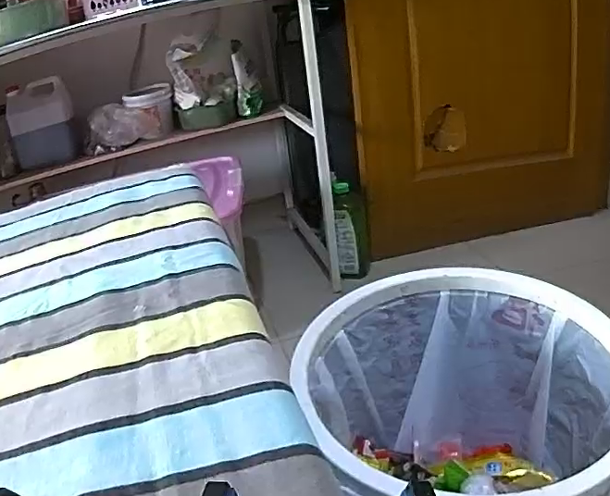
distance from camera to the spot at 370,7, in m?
about 1.22 meters
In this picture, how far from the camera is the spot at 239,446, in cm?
about 26 centimeters
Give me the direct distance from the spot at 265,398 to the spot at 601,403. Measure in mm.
about 258 millimeters
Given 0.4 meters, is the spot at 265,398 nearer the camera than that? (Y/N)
Y
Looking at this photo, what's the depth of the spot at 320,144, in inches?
about 47 inches
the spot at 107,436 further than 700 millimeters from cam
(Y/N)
N
